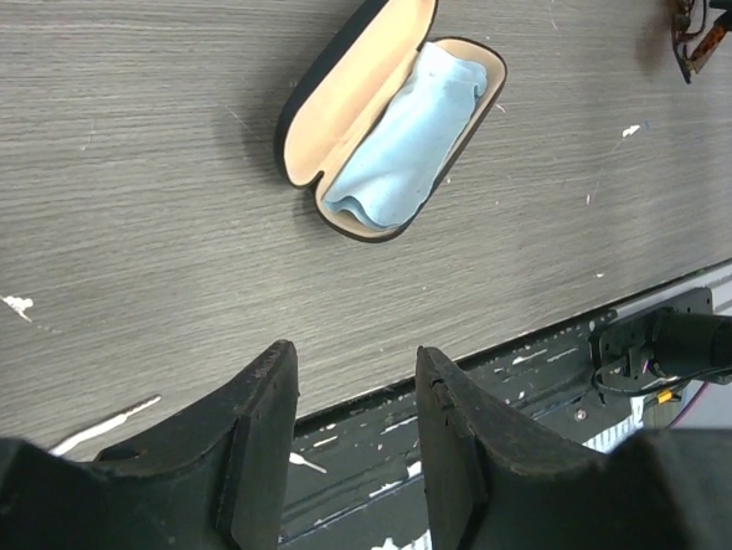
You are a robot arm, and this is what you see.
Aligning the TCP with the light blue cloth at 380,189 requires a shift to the right.
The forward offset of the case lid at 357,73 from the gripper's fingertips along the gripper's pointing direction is 0.208 meters.
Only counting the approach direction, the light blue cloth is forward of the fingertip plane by 0.161 meters.
